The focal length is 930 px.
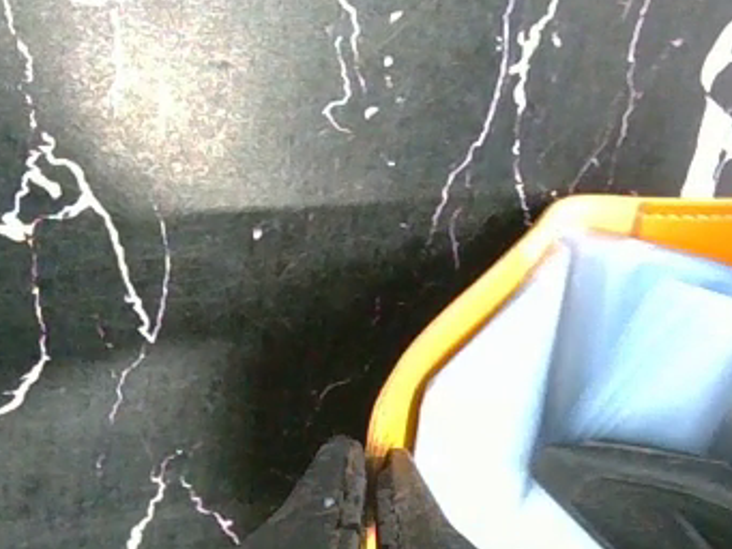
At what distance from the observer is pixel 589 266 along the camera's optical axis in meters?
0.182

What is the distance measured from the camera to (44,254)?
0.490ft

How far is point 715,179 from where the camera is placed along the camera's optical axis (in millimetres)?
222

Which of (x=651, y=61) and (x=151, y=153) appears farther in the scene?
(x=651, y=61)

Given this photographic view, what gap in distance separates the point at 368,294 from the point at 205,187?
4.3cm

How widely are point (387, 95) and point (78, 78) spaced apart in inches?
2.12

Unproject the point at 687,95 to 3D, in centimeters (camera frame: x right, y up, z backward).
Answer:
(7.1, 3.9, -20.5)

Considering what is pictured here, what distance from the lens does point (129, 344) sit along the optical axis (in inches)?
6.45

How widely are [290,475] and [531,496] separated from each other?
5.4cm

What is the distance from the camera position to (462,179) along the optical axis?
18.4 centimetres

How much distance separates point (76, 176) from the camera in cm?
14.7

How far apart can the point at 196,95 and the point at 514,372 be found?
3.03 inches

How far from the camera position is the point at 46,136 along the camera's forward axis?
142mm

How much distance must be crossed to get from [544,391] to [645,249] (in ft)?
0.117

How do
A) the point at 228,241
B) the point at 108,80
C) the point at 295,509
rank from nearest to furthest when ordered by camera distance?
1. the point at 295,509
2. the point at 108,80
3. the point at 228,241

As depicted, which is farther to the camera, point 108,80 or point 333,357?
point 333,357

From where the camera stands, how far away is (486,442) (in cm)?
17.5

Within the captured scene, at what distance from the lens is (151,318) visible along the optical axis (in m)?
0.164

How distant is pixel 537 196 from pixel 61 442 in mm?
107

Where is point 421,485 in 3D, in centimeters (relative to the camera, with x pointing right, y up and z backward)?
(0.7, -2.7, -11.7)

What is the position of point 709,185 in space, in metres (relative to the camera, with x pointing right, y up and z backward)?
(0.082, 0.021, -0.222)

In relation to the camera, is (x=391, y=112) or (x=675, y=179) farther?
(x=675, y=179)

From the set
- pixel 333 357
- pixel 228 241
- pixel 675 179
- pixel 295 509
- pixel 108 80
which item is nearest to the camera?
pixel 295 509
